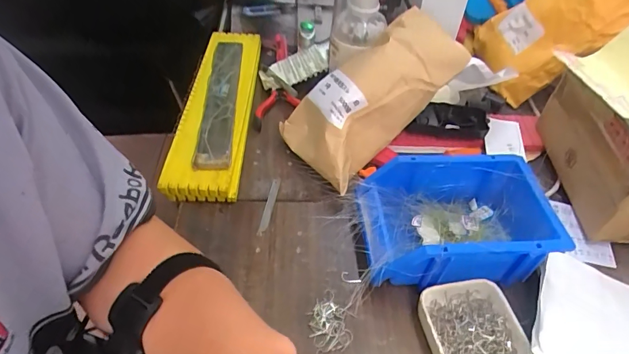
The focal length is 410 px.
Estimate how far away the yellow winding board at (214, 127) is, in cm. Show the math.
Endpoints: (223, 32), (195, 201)
True size ≈ 24.5 cm
Apparent size = sqrt((223 - 195)^2 + (201 - 32)^2) = 171 px
Distance from the camera = focal length * true size / apparent size = 410 * 24.5 / 171 = 58.7 cm
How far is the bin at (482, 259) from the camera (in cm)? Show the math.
Endpoints: (367, 251), (574, 241)
True size ≈ 21.5 cm
Apparent size = sqrt((574 - 367)^2 + (251 - 241)^2) = 207 px
Distance from the camera = focal length * true size / apparent size = 410 * 21.5 / 207 = 42.6 cm
